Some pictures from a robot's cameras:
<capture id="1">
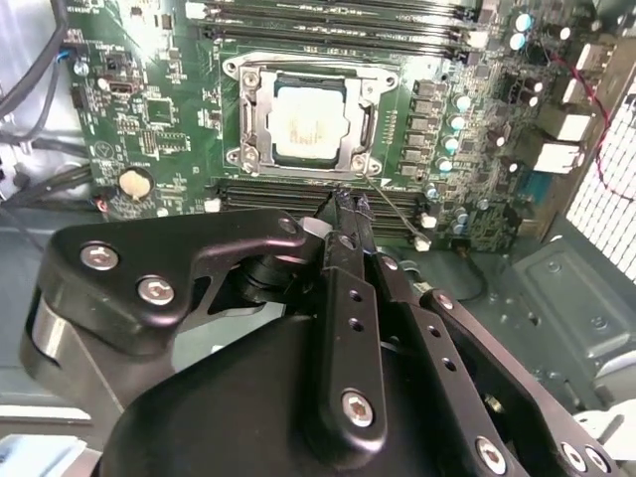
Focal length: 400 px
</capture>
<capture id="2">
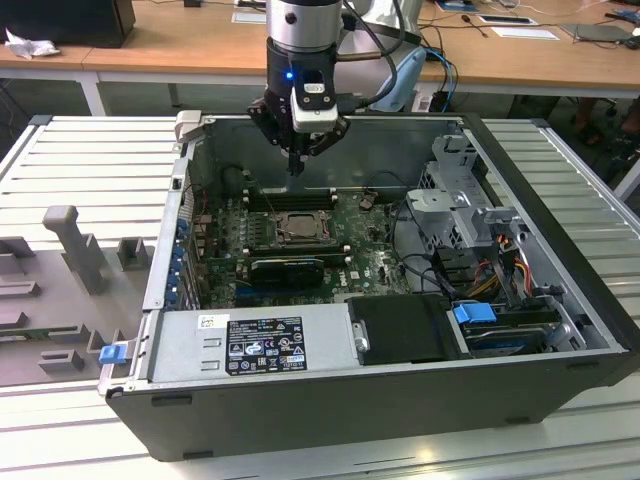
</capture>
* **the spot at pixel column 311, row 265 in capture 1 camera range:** 11.4 centimetres
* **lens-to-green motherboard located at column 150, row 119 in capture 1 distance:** 24.5 centimetres
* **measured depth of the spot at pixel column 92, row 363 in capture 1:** 6.4 centimetres
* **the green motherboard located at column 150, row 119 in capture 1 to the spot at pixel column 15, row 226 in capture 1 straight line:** 13.6 centimetres
